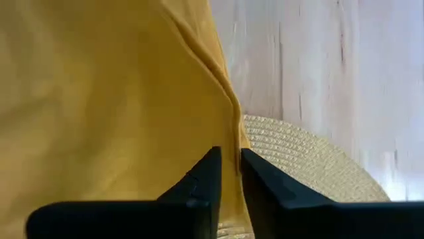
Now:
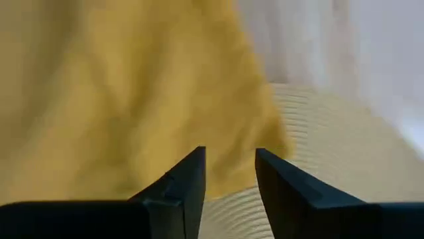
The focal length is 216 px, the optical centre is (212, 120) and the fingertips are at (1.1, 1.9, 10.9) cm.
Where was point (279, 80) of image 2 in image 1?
[267, 115]
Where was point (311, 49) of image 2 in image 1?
[312, 88]
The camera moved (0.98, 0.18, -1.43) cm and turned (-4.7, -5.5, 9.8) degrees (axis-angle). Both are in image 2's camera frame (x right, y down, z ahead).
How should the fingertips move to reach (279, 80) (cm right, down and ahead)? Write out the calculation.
Same point in image 1: (267, 115)
Lens distortion: small
With the camera's turn undone = (267, 115) rotated by (4.7, 5.5, -9.8) degrees = (287, 85)
Disparity in x = 287 - 279 = 8 px, too small to triangulate
Estimated depth ≈ 18.9 cm
Right of the camera = (x - centre x) × depth / focal length = (279 - 212) × 18.9 / 216 = 5.9 cm
Down from the camera = (y - centre y) × depth / focal length = (80 - 120) × 18.9 / 216 = -3.5 cm
Offset = (right, down, depth) - fingertips = (5.9, -3.5, 18.9) - (1.1, 1.9, 10.9) = (4.8, -5.4, 8.0) cm
Is that point where the fingertips would close? no
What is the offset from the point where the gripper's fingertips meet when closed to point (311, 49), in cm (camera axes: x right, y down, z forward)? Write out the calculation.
Same point in image 1: (312, 88)
Lens distortion: small
With the camera's turn undone = (312, 88) rotated by (4.7, 5.5, -9.8) degrees = (331, 48)
Disparity in x = 331 - 311 = 20 px
Pixels from centre = 331 - 212 = 119 px
Depth = (focal length × move right - pixels from centre × move ahead) / disparity = (216 × 0.98 - 119 × (-1.43)) / 20 = (211.68 - (-170.17)) / 20 = 381.85 / 20 = 19.1 cm
Right of the camera = (x - centre x) × depth / focal length = (311 - 212) × 19.1 / 216 = 8.8 cm
Down from the camera = (y - centre y) × depth / focal length = (49 - 120) × 19.1 / 216 = -6.3 cm
Offset = (right, down, depth) - fingertips = (8.8, -6.3, 19.1) - (1.1, 1.9, 10.9) = (7.7, -8.2, 8.2) cm
Is that point where the fingertips would close? no
